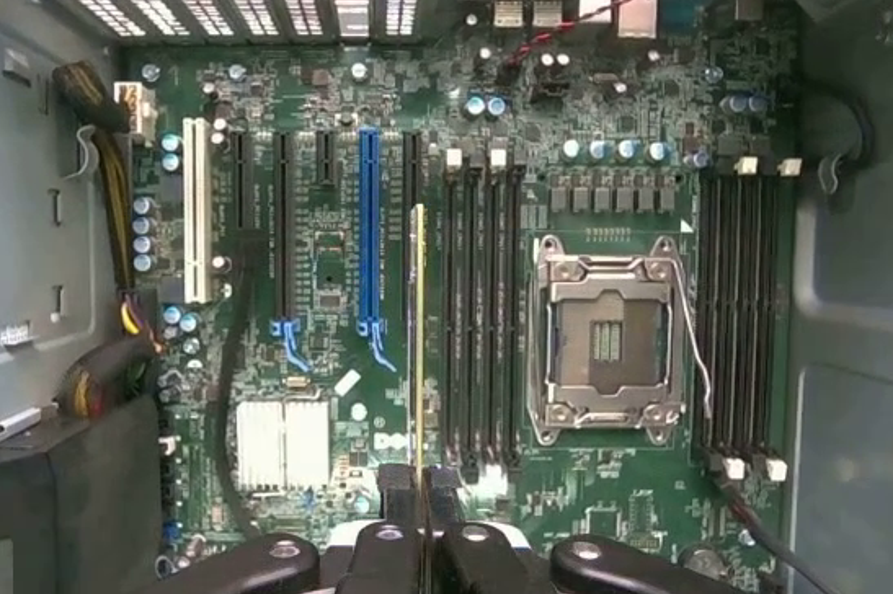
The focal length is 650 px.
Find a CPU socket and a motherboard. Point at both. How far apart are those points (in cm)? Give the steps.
CPU socket: at (604, 314), depth: about 31.1 cm
Motherboard: at (521, 289), depth: about 31.2 cm
Difference across the image: about 4.2 cm
Depth difference = 31.2 - 31.1 = 0.1 cm
Total distance = sqrt(difference across the image^2 + depth difference^2) = sqrt(4.2^2 + 0.1^2) = 4.2 cm
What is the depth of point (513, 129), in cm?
30.9
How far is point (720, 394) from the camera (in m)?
0.311
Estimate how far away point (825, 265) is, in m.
0.298
